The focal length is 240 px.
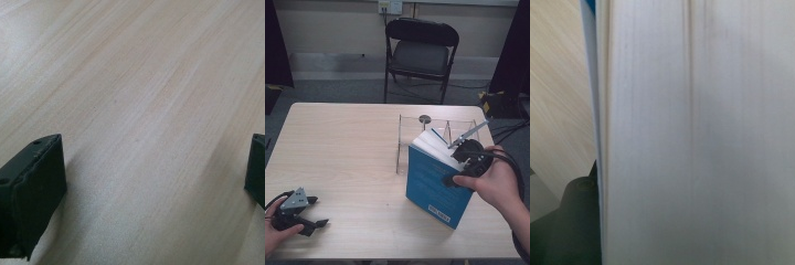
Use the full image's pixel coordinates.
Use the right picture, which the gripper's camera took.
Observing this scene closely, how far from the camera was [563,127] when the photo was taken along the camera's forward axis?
1.006 feet

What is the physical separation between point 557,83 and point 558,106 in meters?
0.032

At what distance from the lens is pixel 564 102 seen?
31.1 centimetres

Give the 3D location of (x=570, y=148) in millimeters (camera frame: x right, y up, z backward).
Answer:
(-119, -21, -303)

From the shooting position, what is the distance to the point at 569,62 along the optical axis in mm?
318

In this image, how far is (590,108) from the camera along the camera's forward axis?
309 mm

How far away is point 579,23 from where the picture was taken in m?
0.325

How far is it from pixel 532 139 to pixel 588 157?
0.265ft

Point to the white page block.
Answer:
(712, 133)

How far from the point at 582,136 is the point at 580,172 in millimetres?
47

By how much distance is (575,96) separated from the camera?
0.312m

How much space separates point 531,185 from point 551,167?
162mm

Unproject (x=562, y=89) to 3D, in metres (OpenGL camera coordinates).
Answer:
(-0.134, 0.057, -0.313)

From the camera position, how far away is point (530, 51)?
322 mm

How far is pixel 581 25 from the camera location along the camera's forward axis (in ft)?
1.065
